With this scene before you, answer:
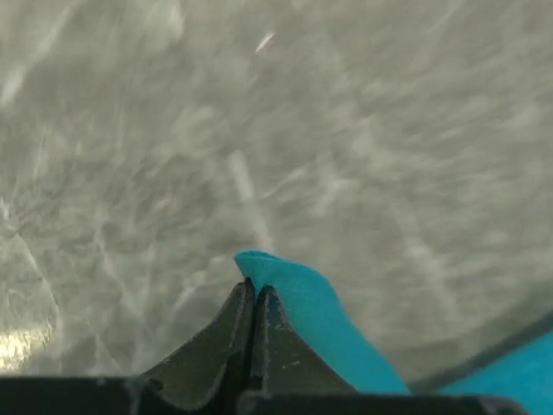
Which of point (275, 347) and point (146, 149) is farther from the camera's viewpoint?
point (146, 149)

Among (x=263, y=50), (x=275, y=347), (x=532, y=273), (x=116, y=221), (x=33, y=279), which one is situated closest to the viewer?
(x=275, y=347)

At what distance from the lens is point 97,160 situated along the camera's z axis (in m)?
0.273

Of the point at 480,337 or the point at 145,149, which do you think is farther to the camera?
the point at 480,337

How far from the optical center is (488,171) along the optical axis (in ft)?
1.282

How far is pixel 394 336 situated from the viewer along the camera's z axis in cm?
31.7

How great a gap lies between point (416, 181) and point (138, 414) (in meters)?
0.342

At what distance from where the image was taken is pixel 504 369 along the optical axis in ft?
1.108

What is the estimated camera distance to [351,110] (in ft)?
1.157

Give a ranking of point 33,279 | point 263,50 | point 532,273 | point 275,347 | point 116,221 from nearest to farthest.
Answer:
point 275,347
point 33,279
point 116,221
point 263,50
point 532,273

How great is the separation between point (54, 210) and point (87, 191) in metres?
0.020

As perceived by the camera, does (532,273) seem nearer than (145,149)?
No

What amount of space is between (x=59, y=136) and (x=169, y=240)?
0.081 meters

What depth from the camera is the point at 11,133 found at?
259 mm

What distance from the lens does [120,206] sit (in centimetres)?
27.1

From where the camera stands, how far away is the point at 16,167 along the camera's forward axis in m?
0.256

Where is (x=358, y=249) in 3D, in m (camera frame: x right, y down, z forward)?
(0.054, 0.028, 0.324)

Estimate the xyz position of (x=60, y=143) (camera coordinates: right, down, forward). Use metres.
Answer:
(-0.117, -0.034, 0.268)

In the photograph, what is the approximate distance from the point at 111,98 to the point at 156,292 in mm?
114

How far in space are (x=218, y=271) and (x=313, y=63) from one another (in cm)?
16.4

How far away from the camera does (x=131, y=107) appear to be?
289mm

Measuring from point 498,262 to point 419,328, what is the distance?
0.094 meters

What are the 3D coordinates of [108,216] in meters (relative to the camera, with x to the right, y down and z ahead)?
(-0.091, 0.005, 0.267)
